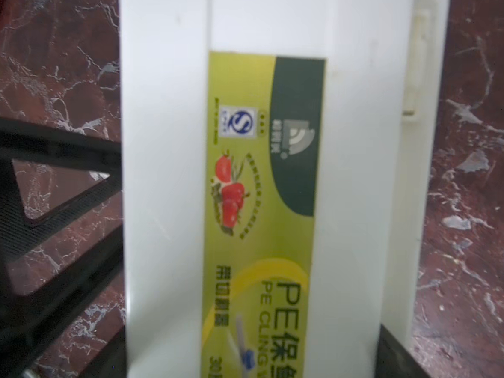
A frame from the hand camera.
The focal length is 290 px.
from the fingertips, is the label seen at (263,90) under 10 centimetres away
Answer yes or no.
Yes.
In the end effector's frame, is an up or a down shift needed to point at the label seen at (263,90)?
Up.
